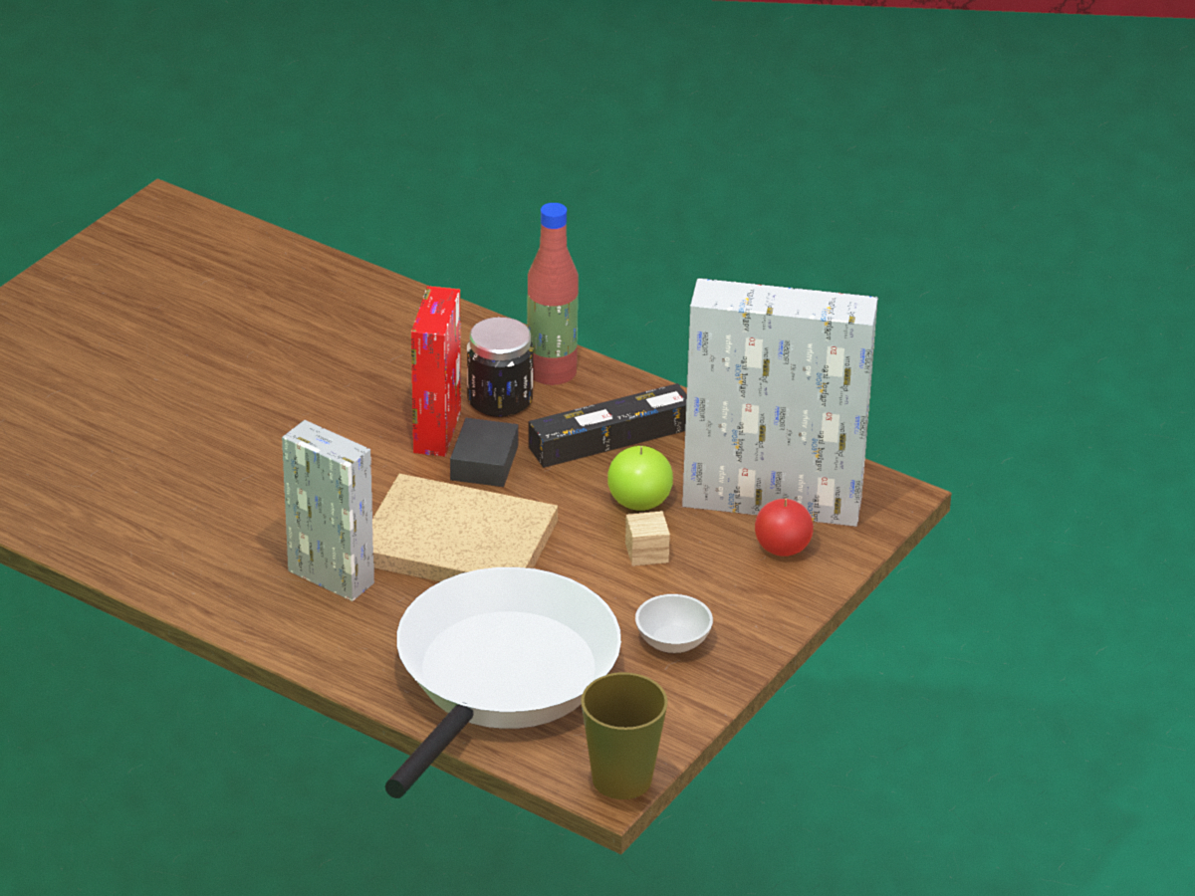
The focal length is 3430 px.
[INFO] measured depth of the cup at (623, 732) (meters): 3.46
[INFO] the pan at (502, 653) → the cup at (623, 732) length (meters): 0.29
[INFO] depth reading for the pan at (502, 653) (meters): 3.71
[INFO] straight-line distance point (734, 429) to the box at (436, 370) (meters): 0.35
